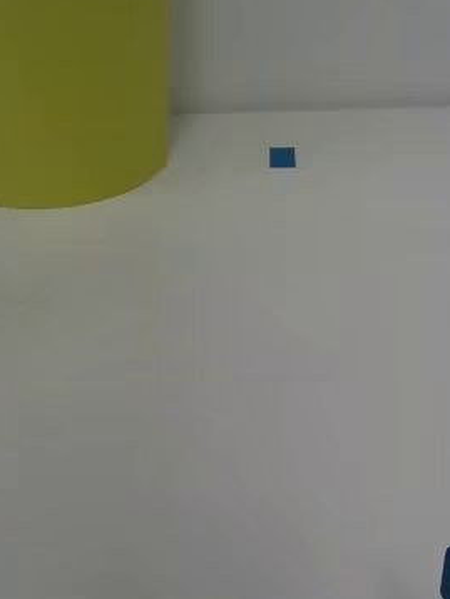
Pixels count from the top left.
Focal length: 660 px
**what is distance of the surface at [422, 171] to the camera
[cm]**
47.9

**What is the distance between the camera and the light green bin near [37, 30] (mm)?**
388

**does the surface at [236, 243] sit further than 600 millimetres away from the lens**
No

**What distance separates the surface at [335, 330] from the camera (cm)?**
32.5

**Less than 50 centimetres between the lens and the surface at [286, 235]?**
Yes

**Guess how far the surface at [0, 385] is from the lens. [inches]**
11.9

